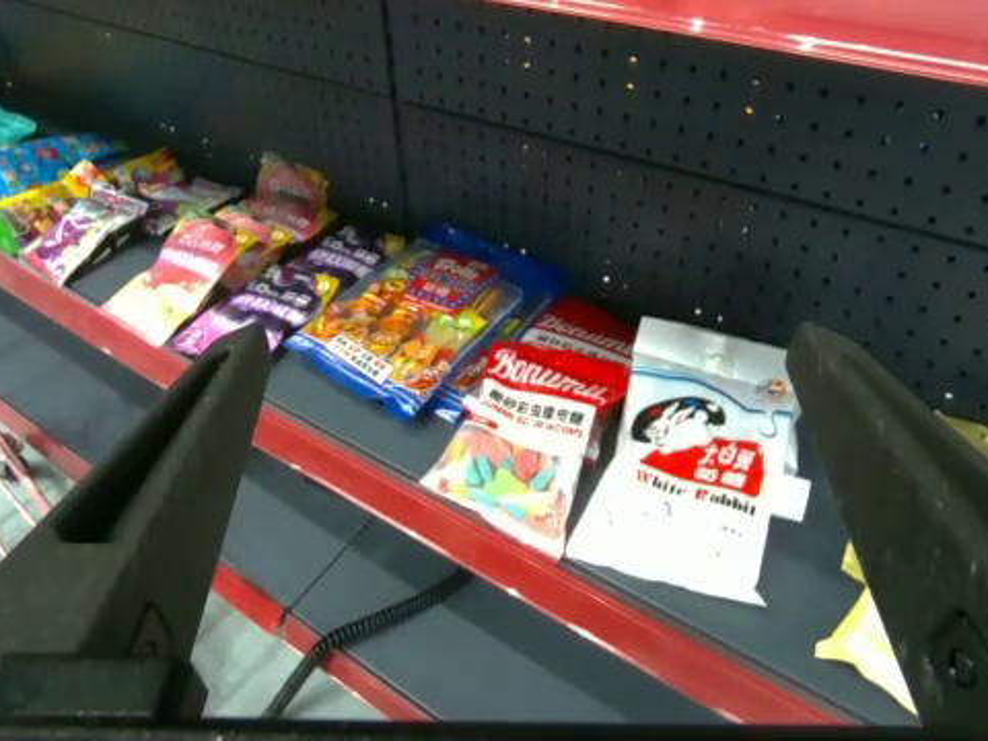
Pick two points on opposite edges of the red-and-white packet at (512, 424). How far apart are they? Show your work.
Real size ≈ 11.2 cm
Edge pixels: (465, 402), (582, 458)
Apparent size = sqrt((582 - 465)^2 + (458 - 402)^2) = 130 px
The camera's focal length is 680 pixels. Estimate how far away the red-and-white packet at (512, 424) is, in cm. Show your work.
Distance from the camera = focal length * real size / apparent size = 680 * 11.2 / 130 = 58.6 cm
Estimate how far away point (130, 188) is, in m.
0.922
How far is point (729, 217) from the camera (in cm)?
58.7
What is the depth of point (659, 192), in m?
0.607
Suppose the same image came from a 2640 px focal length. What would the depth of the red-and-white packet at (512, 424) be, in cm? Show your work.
Distance from the camera = focal length * real size / apparent size = 2640 * 11.2 / 130 = 227.4 cm
